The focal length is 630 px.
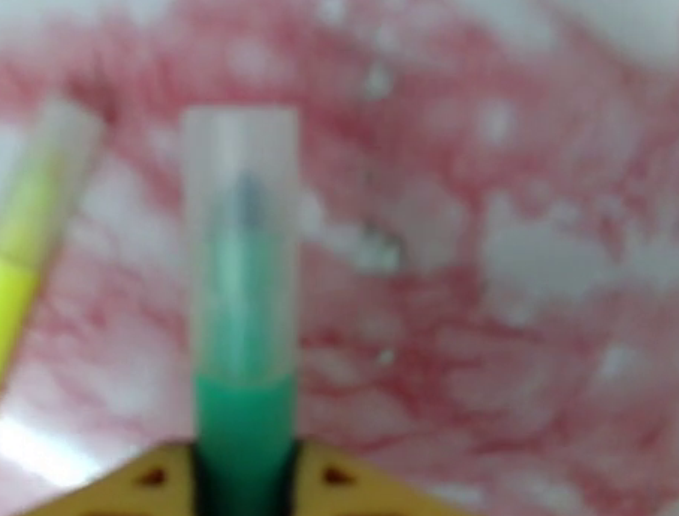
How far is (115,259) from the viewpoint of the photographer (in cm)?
12.9

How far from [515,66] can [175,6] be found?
0.080m

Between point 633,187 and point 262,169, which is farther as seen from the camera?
point 633,187

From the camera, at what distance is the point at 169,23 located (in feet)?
0.418

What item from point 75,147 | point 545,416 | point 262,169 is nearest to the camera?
point 262,169

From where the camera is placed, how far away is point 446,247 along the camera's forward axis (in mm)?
138

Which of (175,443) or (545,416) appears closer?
(175,443)

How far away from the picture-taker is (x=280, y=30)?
13.1cm

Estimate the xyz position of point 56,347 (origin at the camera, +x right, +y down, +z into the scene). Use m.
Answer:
(-0.062, 0.021, 0.128)

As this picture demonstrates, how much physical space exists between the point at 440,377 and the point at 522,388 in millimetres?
22

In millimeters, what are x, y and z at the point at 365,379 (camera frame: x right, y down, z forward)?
(6, 27, 137)

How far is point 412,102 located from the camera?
0.135 meters

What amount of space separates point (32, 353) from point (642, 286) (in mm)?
148

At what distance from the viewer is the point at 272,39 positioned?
13.1cm

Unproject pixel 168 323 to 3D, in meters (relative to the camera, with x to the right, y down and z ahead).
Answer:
(-0.036, 0.015, 0.131)

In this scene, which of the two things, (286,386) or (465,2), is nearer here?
(286,386)

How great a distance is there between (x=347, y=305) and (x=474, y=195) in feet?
0.123

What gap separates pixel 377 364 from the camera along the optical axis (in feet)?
0.450

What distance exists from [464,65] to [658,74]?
0.058 metres

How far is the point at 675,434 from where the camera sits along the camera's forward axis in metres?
0.150

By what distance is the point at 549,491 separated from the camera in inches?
5.71

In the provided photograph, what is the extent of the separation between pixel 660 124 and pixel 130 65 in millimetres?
133

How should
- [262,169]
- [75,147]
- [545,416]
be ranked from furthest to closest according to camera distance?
[545,416], [75,147], [262,169]
